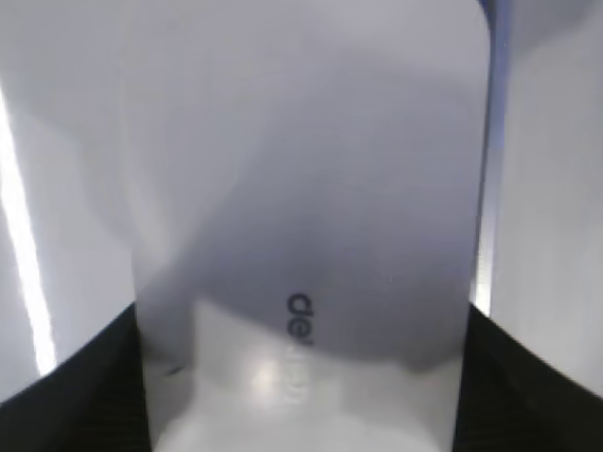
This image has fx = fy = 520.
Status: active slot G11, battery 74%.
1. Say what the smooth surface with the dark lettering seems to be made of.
Possibly plastic
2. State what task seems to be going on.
Unclear, perhaps approaching or handling an object
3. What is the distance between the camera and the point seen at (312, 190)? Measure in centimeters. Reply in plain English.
Relative to the camera, the point seen at (312, 190) sits at a depth of 8.5 cm.
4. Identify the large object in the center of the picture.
It is a smooth, pale grey object with rounded upper corners and dark lettering, seen too close to identify for certain.
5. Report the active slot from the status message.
G11
